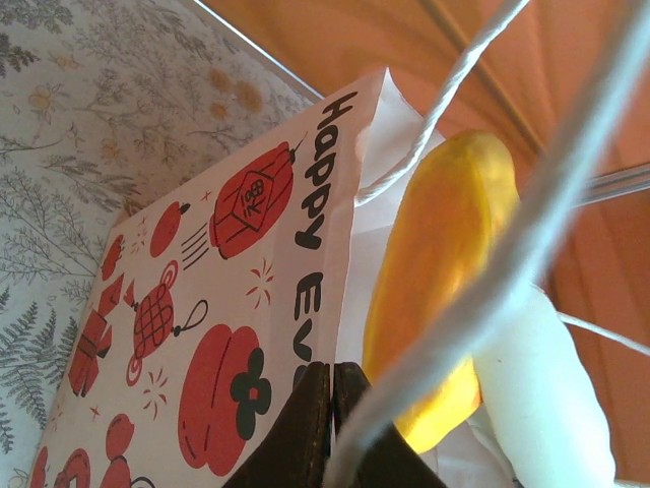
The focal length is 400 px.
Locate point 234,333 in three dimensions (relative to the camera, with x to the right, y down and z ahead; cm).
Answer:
(-3.4, 3.4, 14.9)

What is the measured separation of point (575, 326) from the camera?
73.4cm

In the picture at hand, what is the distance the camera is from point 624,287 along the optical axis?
0.703m

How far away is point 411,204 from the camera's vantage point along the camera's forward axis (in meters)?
0.136

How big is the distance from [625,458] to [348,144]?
778mm

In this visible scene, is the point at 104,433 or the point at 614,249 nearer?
the point at 104,433

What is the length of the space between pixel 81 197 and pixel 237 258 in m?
0.214

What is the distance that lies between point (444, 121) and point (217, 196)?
1.821ft

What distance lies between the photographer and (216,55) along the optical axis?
0.446 meters

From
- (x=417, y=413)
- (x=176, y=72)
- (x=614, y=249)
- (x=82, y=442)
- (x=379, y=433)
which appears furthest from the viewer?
(x=614, y=249)

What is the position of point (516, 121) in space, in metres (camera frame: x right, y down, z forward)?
(0.315, -0.200, 0.650)

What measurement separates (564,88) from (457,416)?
61.3 cm

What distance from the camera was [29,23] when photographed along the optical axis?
0.310 metres

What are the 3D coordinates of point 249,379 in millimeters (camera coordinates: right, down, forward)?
(-26, 47, 135)

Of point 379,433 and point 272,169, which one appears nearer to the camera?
point 379,433

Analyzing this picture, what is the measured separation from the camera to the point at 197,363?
0.161 metres

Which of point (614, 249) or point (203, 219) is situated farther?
point (614, 249)

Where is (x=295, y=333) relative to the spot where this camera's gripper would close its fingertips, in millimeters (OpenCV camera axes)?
(-11, -4, 29)

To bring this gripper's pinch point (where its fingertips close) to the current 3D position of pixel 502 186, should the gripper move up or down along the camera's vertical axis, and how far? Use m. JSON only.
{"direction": "up", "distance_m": 0.051}

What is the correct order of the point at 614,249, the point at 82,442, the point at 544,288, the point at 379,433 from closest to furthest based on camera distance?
the point at 379,433
the point at 82,442
the point at 614,249
the point at 544,288

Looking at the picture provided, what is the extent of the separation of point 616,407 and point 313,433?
0.807 meters

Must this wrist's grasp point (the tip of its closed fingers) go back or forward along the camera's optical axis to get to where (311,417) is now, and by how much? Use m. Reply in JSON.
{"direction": "back", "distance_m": 0.030}

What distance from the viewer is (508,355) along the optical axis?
122 millimetres

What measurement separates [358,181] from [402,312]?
0.044 metres

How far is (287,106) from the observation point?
0.515 metres

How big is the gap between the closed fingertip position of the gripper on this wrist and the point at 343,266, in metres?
0.034

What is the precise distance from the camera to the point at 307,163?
5.93 inches
